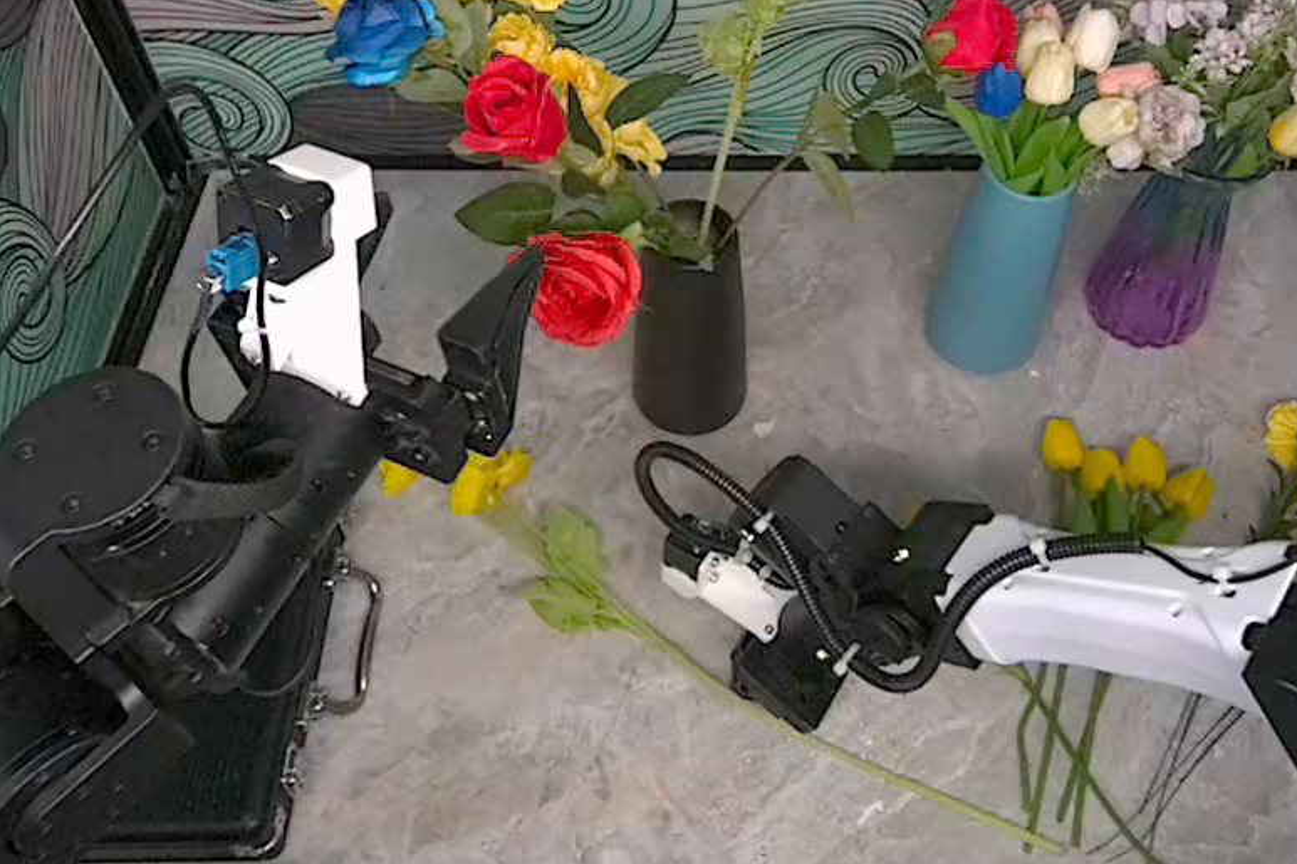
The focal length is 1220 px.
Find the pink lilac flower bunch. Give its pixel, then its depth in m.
(1250, 71), 0.906 m
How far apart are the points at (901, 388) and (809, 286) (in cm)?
13.6
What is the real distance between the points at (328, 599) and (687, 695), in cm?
28.4
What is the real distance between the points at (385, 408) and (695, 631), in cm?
51.7
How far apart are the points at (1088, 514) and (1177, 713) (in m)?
0.156
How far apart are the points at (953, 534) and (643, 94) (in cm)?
30.3
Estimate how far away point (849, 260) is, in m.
1.161
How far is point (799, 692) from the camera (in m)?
0.779
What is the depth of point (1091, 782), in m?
0.844
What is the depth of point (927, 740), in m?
0.870
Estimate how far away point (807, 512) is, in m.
0.706
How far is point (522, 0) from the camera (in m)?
0.746
